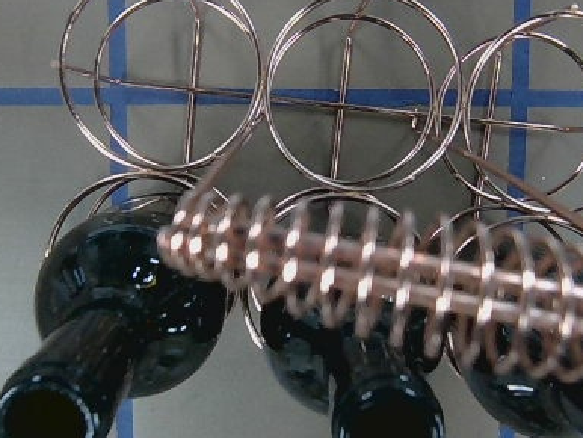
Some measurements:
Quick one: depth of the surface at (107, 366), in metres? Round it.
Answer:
0.18 m.
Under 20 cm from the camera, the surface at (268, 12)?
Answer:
Nope.
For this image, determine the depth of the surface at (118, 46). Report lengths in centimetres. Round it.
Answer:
41 cm.
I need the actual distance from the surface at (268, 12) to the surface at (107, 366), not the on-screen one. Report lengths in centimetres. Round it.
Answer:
27 cm.
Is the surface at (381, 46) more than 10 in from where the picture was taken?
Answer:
Yep.
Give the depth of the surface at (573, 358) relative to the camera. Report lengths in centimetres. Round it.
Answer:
11 cm.
